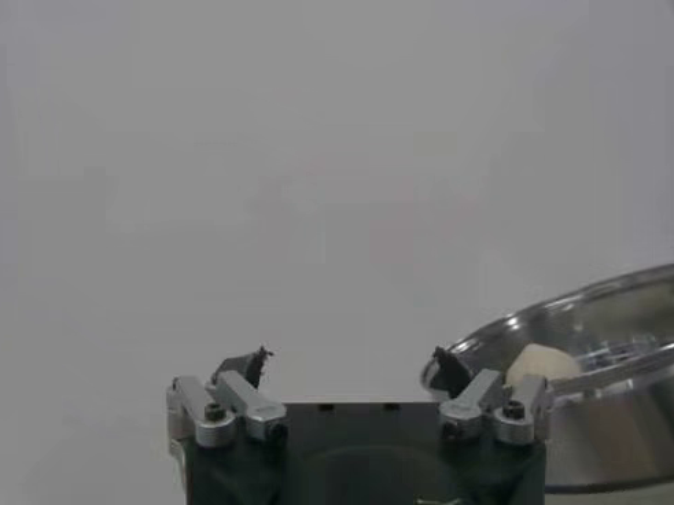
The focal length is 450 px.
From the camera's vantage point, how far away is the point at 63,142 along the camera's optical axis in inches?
24.15

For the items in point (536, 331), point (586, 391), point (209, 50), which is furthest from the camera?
point (209, 50)

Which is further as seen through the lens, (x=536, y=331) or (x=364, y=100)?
(x=364, y=100)

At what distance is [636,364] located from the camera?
0.293m

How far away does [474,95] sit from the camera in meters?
0.658

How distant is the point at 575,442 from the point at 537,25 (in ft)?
1.953

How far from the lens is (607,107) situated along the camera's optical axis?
67.1 cm

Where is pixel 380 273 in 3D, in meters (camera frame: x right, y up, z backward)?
(0.063, -0.031, -0.654)

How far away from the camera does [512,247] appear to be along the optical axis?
670mm

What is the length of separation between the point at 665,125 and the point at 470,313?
0.406m

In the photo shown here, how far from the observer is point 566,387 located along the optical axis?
30.3 centimetres

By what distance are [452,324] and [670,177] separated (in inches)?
15.73

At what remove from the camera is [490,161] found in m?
0.663

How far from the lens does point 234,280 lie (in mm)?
639

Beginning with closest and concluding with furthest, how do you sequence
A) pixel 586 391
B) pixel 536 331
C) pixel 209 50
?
pixel 586 391
pixel 536 331
pixel 209 50

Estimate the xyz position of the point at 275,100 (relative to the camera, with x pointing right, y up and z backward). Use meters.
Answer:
(-0.088, 0.215, -0.638)

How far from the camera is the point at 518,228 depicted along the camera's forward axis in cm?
67.0

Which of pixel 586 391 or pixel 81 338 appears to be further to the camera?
pixel 81 338

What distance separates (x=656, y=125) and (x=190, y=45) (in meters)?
0.694

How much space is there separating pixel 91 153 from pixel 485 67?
0.574 meters

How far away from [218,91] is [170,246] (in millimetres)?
229

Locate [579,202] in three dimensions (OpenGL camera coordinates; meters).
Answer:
(0.361, 0.074, -0.675)
